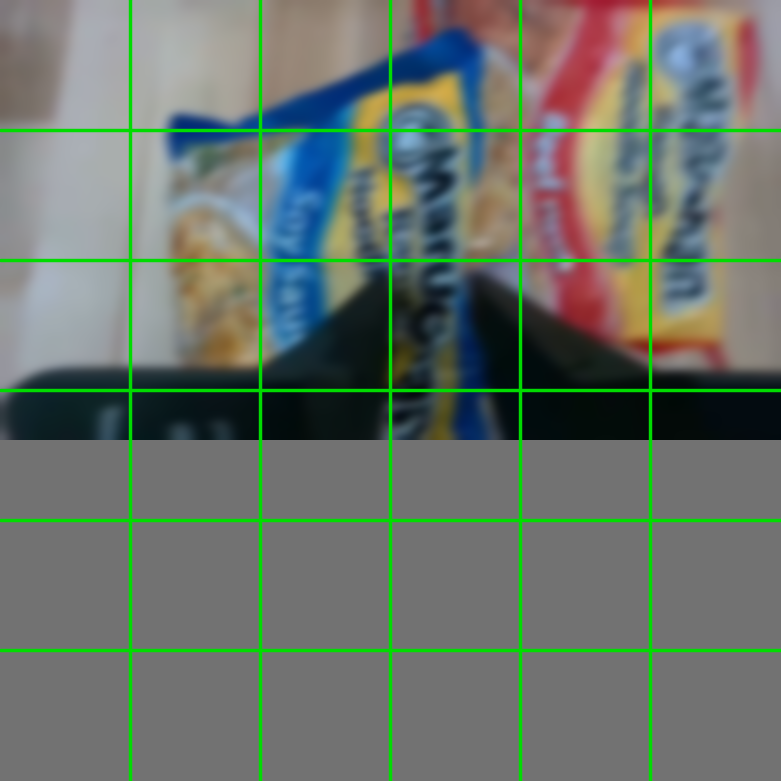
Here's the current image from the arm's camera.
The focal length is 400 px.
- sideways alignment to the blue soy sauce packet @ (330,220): Left 1.1 inches
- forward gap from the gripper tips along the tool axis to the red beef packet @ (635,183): 1.0 inches
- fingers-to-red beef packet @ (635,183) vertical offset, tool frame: Up 0.9 inches
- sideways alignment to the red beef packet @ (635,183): Right 2.6 inches
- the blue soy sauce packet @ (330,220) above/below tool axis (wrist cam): Up 0.7 inches
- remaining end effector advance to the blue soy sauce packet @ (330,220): 0.4 inches
